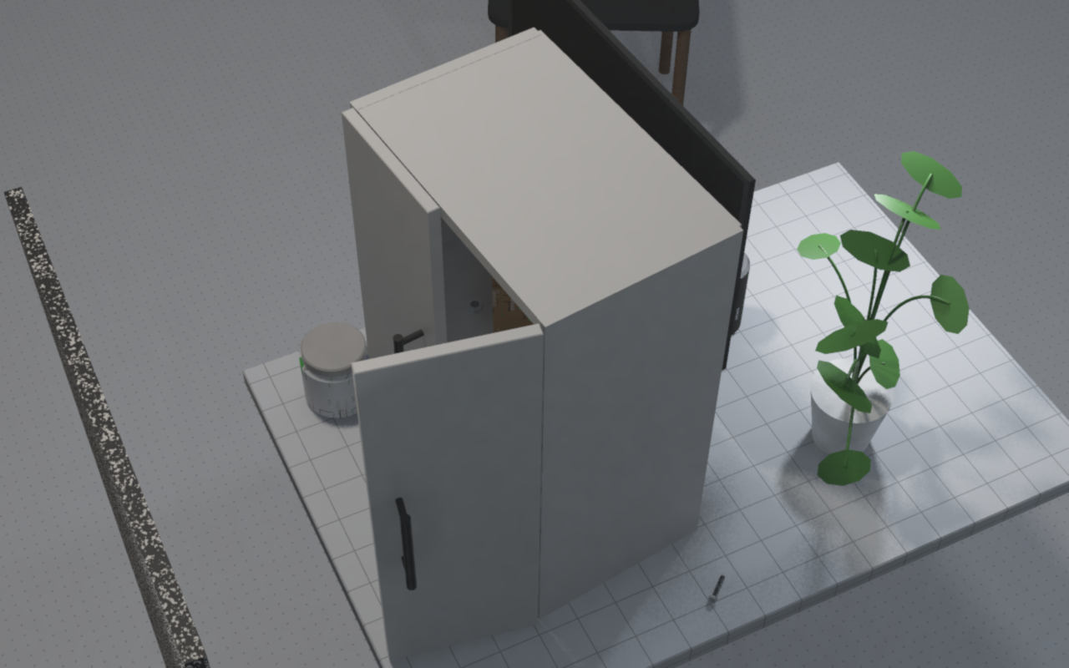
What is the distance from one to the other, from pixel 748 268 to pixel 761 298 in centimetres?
13.6

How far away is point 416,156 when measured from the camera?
1.594 m

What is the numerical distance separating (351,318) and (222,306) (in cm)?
27.6

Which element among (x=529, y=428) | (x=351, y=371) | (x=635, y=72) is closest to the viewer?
(x=529, y=428)

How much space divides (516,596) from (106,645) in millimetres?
1295

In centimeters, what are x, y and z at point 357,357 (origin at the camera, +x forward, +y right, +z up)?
(197.0, -22.2, -3.0)

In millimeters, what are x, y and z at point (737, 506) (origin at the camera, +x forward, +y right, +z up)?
(1946, 250, -213)

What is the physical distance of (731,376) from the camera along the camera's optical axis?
2081 mm

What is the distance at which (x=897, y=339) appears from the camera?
6.974ft

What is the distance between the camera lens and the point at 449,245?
1.863m

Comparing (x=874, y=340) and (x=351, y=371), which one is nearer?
(x=874, y=340)

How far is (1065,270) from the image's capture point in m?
3.419

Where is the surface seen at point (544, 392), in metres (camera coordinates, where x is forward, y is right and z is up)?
(1.519, 0.010, -0.056)

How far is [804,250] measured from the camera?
1874 millimetres

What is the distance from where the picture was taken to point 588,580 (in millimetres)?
1845

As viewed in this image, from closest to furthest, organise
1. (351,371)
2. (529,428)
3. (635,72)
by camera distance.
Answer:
1. (529,428)
2. (635,72)
3. (351,371)

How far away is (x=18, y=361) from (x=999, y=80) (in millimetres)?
2367

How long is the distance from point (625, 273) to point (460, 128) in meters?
0.260

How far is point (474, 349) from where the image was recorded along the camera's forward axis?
56.29 inches

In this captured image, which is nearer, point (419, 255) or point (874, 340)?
point (419, 255)

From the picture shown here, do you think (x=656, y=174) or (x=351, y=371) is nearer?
(x=656, y=174)

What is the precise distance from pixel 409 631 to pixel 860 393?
576 mm

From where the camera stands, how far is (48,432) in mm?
3109
